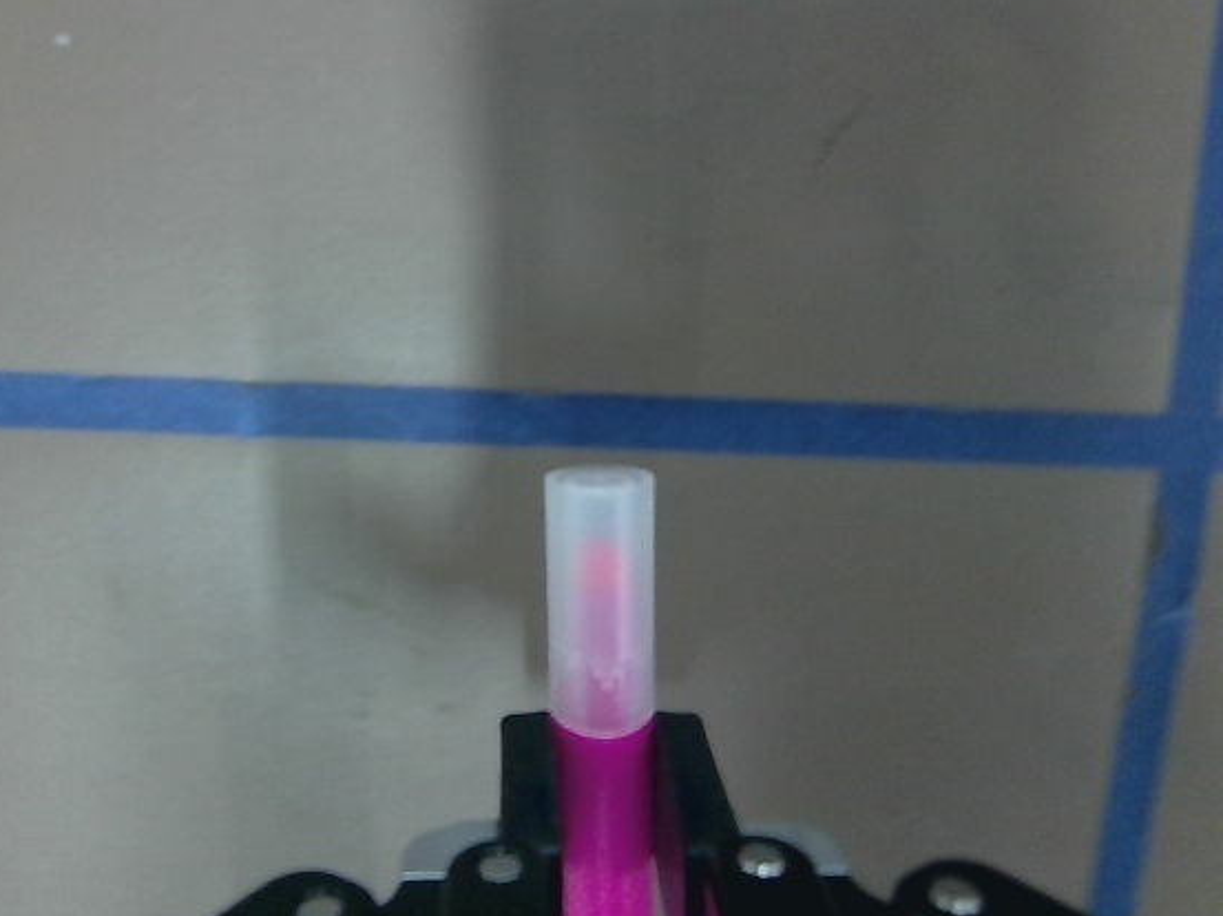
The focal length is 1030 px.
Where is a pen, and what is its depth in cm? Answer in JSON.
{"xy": [596, 505], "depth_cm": 14.5}
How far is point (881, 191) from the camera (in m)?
0.186
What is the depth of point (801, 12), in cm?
18.1
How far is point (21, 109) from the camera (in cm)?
18.4
